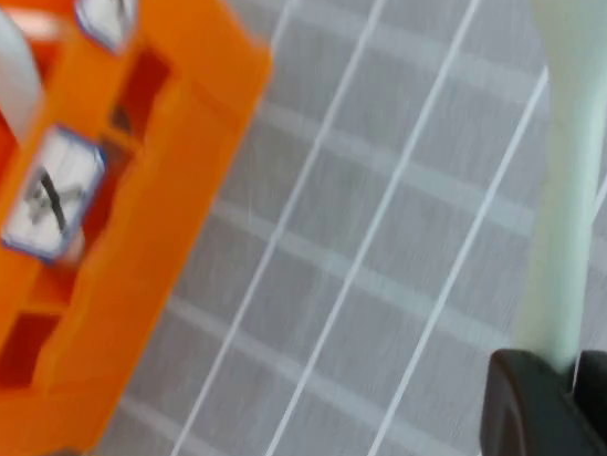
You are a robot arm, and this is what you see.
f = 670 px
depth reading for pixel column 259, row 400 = 30.5 centimeters.
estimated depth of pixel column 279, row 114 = 32.0 centimeters.
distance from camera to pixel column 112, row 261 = 26.0 centimeters.
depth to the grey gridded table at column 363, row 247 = 30.2 centimeters.
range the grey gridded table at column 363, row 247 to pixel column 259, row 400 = 8.5 centimeters.
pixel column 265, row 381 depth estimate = 30.6 centimeters.
